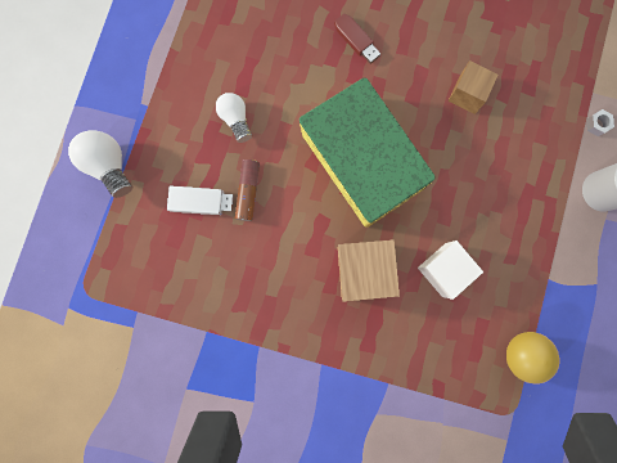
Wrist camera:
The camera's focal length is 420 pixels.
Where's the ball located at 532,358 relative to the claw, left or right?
right
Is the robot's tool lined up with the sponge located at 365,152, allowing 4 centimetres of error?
yes
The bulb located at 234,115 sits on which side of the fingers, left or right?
left
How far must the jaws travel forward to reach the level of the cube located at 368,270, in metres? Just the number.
0.177
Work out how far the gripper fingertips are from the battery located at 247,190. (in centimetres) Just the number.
25.6
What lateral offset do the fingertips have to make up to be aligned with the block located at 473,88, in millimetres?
77 right
